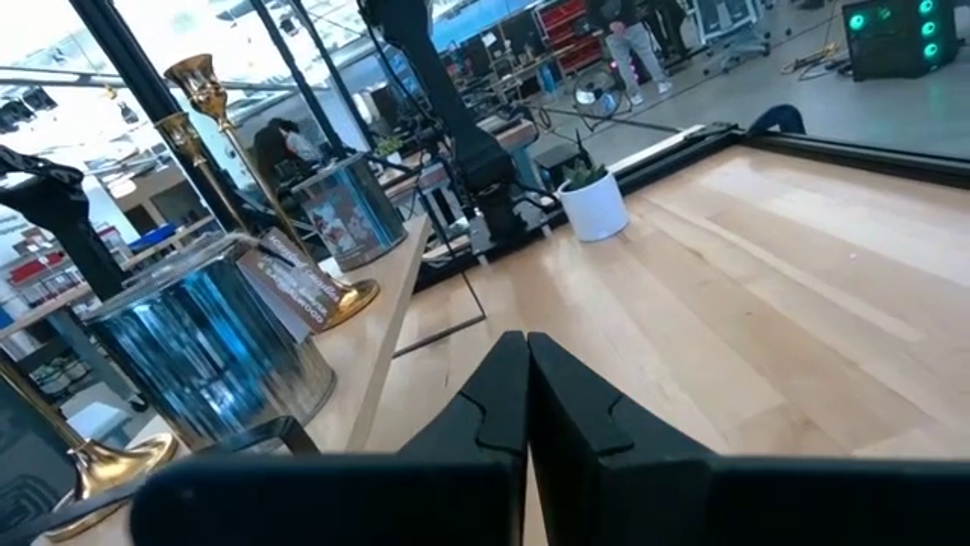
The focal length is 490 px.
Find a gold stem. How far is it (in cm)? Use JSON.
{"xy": [46, 408], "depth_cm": 25.9}
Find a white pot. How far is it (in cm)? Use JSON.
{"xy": [594, 205], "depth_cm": 63.2}
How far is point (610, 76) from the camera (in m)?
4.988
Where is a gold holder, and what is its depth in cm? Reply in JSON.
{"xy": [109, 467], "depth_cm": 25.7}
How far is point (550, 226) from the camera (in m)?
0.764
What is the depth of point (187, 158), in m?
0.468
